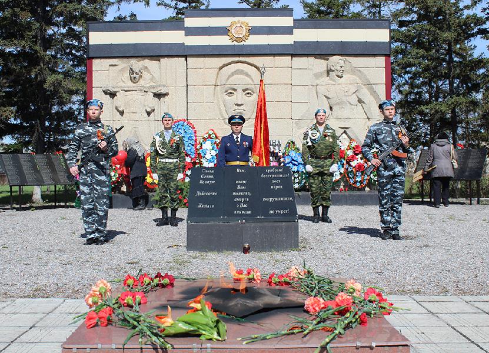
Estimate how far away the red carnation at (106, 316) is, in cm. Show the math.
Opposite edges: (105, 307), (105, 326)
True size: about 10.8 cm
Apparent size = 326 - 307 = 19 px
Focal length: about 500 px
Distance from the camera = focal length * true size / apparent size = 500 * 10.8 / 19 = 284.2 cm
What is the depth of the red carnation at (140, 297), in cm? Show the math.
Opposite edges: (134, 299), (147, 299)
True size: about 8.4 cm
Apparent size = 147 - 134 = 13 px
Distance from the camera = focal length * true size / apparent size = 500 * 8.4 / 13 = 323.1 cm
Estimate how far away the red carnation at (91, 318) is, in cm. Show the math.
Opposite edges: (91, 310), (91, 328)
True size: about 9.8 cm
Apparent size = 328 - 310 = 18 px
Distance from the camera = focal length * true size / apparent size = 500 * 9.8 / 18 = 272.2 cm
